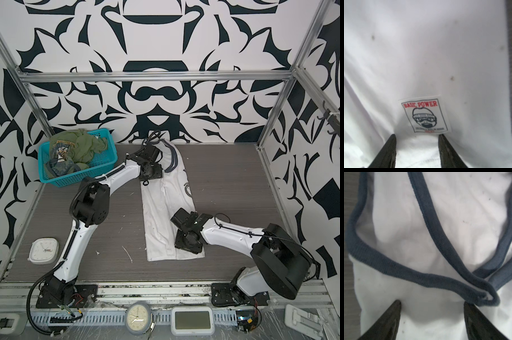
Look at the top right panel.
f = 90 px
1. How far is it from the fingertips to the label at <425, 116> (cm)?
It measures 2.6 centimeters.
